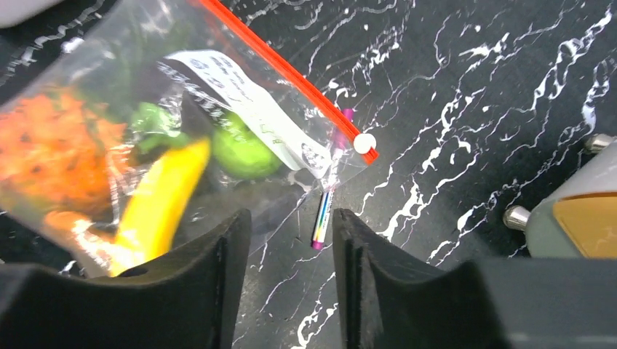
- Kindly provide the distance between the pen at column 322, row 219 and point column 126, row 106. Use inches. Spell it out.
- Seven inches
- What is the distance between the camera and point column 287, row 211 in inches? Spell it out.
- Twelve inches
- Can you tell me which is farther away, the pen at column 322, row 219 or point column 249, row 54?
- The pen at column 322, row 219
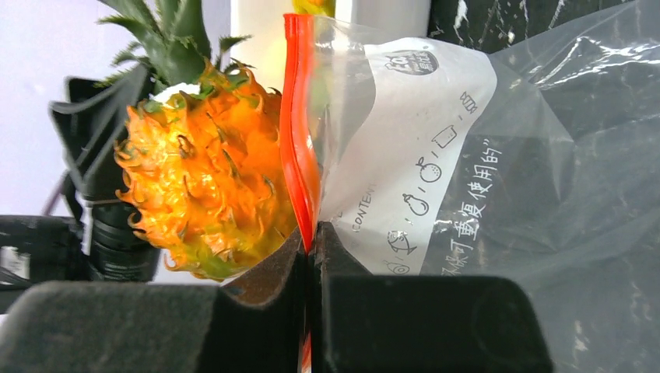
- Kindly provide the distance between the pineapple at column 202, row 194 and point column 113, row 317. Use inches. Spell it out.
- Five inches
- What is the distance between the camera and the pineapple at column 202, row 194 in inches? Spell it out.
- Six inches
- Can you tell me which is farther away, point column 639, row 155 or point column 36, row 169?
- Point column 36, row 169
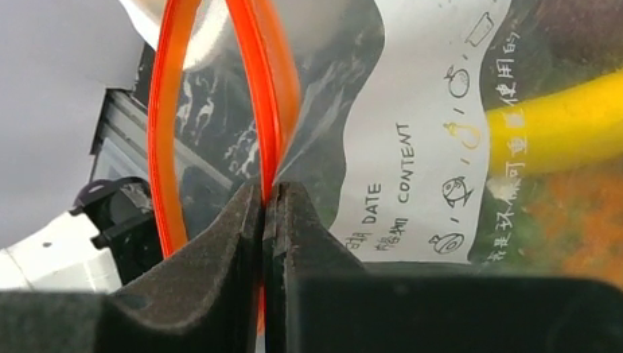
- Kindly provide the distance between point column 41, row 93 and the zipper at column 246, row 26. Use inches. Spell it out.
- Twenty-six inches
- What is the distance between the camera and the zipper at column 246, row 26 in inches? Spell it out.
- Five inches
- Can you tell me which is farther away, point column 41, row 93 or point column 229, row 272?
- Point column 41, row 93
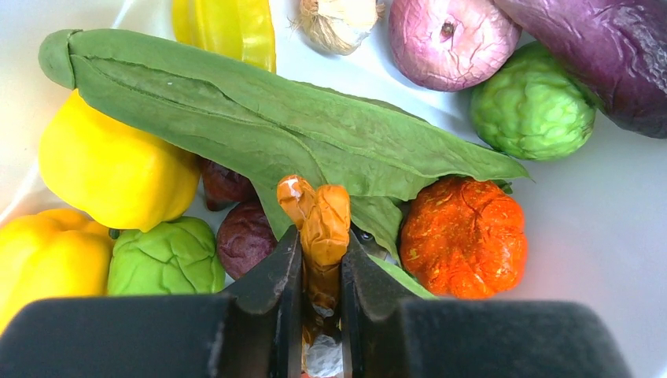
- Kindly provide the distance between the food at column 110, row 169 and point column 591, row 91. Use inches. Spell it out.
- Ten inches
- What is the distance between the camera and the smooth white tub at column 621, row 228 in inches? Spell it out.
- Seven inches
- Can you tell me which is farther away, the long matte green leaf at column 259, row 126 or the food at column 110, row 169?
- The food
